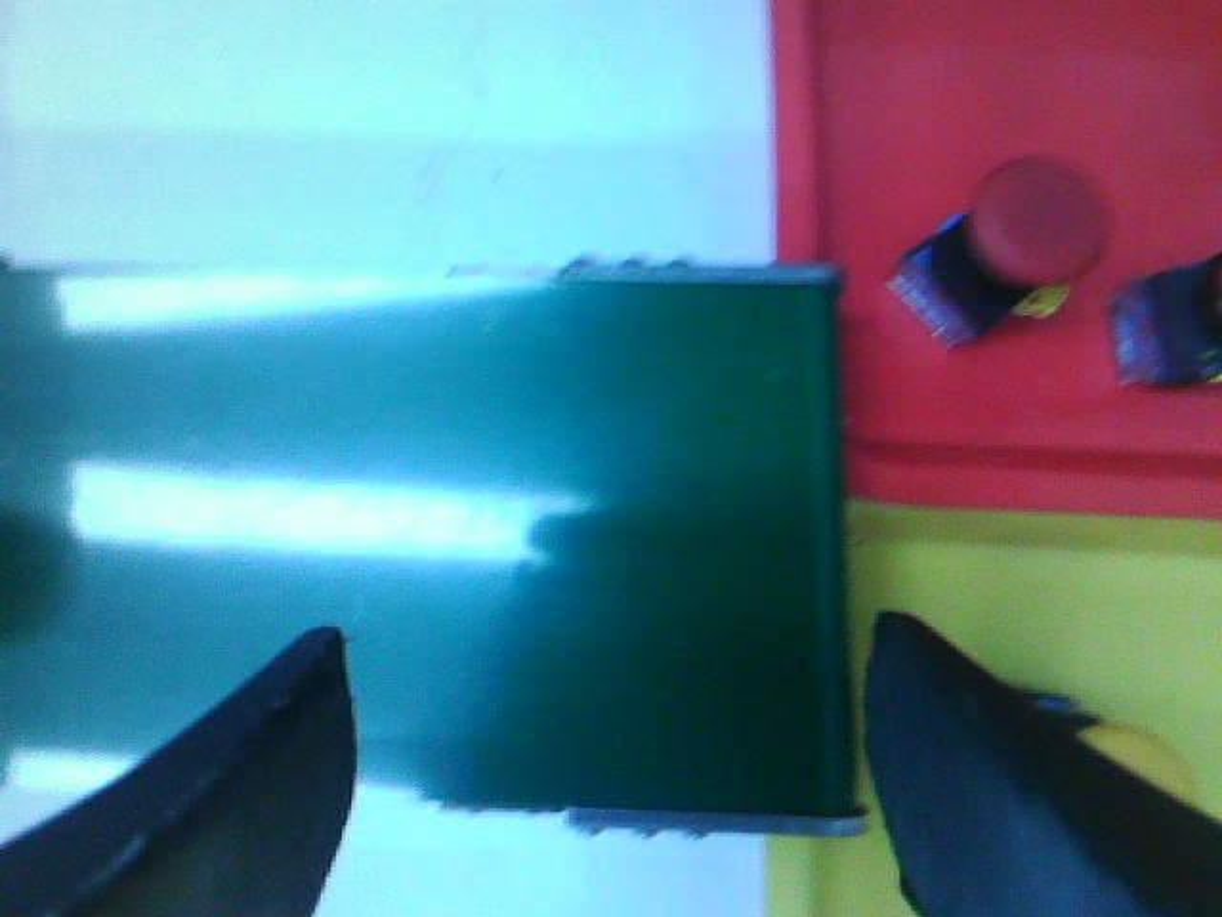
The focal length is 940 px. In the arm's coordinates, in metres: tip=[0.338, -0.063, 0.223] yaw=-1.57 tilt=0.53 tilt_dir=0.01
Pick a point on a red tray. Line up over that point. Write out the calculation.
Red tray: pixel (905, 100)
Where the gripper would land: (628, 644)
Offset right in the image ≈ 0.104 m
Offset up in the image ≈ 0.189 m
Image right, in the arm's axes = (cos(yaw), sin(yaw)) = (cos(-1.57), sin(-1.57)) = (0.001, -1.000)
Image up, in the arm's axes = (-sin(yaw), cos(yaw)) = (1.000, 0.001)
Move = offset right × image right + offset up × image up = 0.104 × (0.001, -1.000) + 0.189 × (1.000, 0.001) = (0.189, -0.104) m
Target = tip + move = (0.338, -0.063) + (0.189, -0.104) = (0.527, -0.167) m
Distance to move = √(0.189² + (-0.104)²) = 0.216 m
Lined up before moving (within 0.02 m)? 0.216 ≥ 0.02, so no
